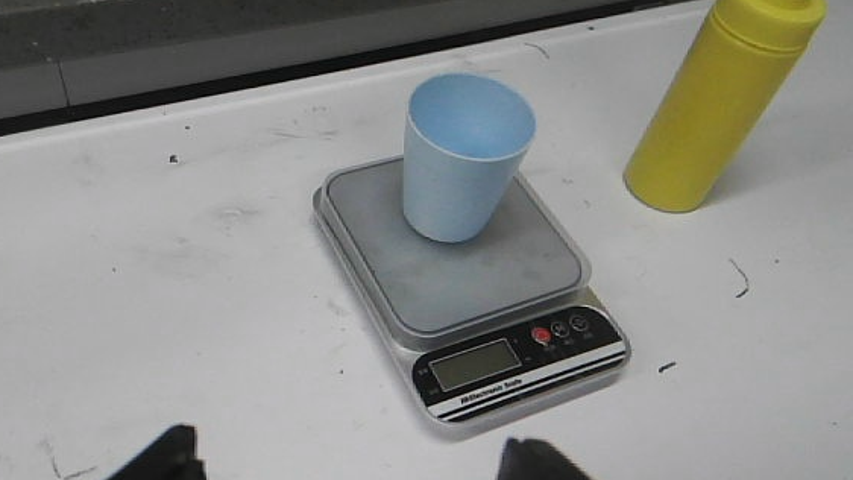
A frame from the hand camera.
Using pixel coordinates with the origin at the top-left corner, does the cup have a larger x value than the bottle at (x=756, y=31)?
A. yes
B. no
B
In image pixel coordinates, with x growing rightward, does the cup have a smaller x value than the bottle at (x=756, y=31)?
A. yes
B. no
A
Going from the top of the image toward the bottom, which do you get to later: the bottle at (x=756, y=31) or the cup?
A. the bottle
B. the cup
B
Suppose you tipped the photo onto its side so its top edge faced right. Which of the bottle at (x=756, y=31) or the cup would sit nearer the right edge?
A. the cup
B. the bottle
B
